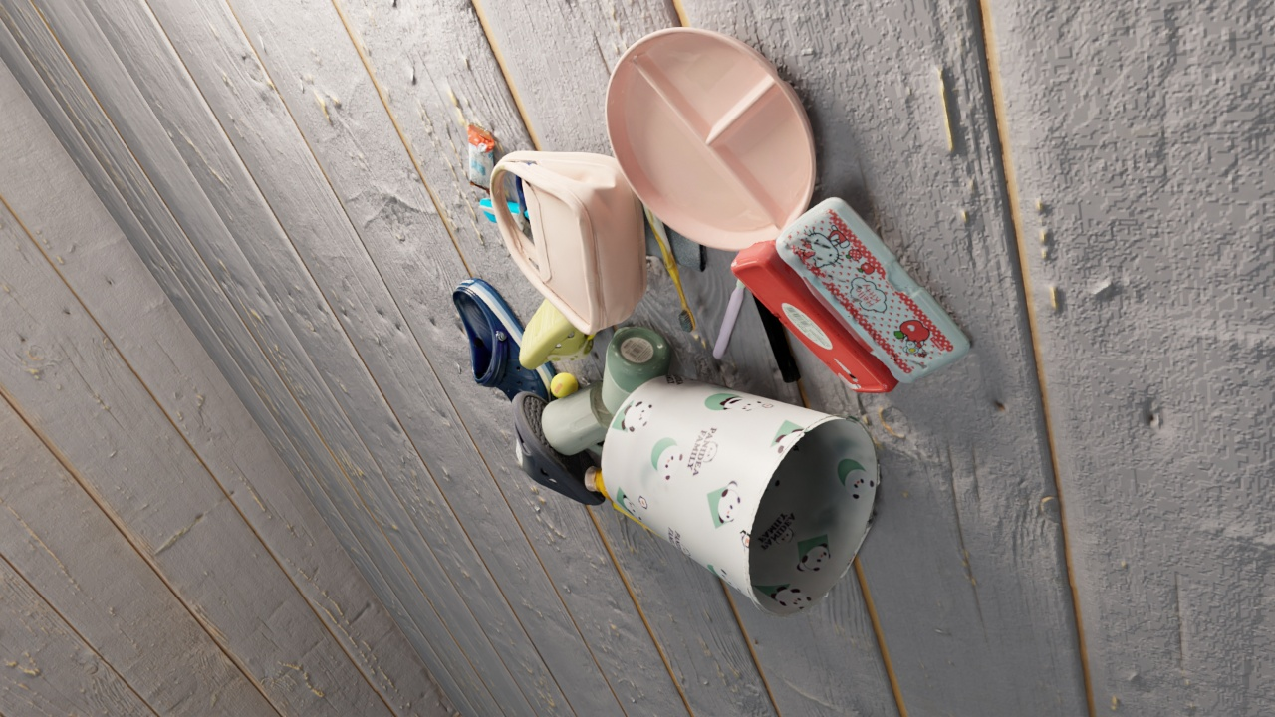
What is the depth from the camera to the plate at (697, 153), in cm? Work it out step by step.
Edge pixels: (710, 30), (710, 247)
Real span parallel to the image plane ≈ 20.8 cm
Span in pixels = 247 - 30 = 217 px
Focal length ≈ 910 px
Depth = focal length · real span / span in pixels = 910 · 20.8 / 217 = 87.2 cm
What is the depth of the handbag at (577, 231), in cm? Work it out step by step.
Edge pixels: (586, 152), (586, 334)
Real span parallel to the image plane ≈ 21.2 cm
Span in pixels = 334 - 152 = 182 px
Depth = focal length · real span / span in pixels = 910 · 21.2 / 182 = 106.0 cm
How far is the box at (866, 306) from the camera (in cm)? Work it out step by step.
Edge pixels: (789, 223), (926, 375)
Real span parallel to the image plane ≈ 19.5 cm
Span in pixels = √((926 - 789)² + (375 - 223)²) = 205 px
Depth = focal length · real span / span in pixels = 910 · 19.5 / 205 = 86.6 cm
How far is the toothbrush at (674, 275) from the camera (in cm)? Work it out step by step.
Edge pixels: (650, 211), (691, 333)
Real span parallel to the image plane ≈ 14.3 cm
Span in pixels = √((691 - 650)² + (333 - 211)²) = 129 px
Depth = focal length · real span / span in pixels = 910 · 14.3 / 129 = 100.9 cm
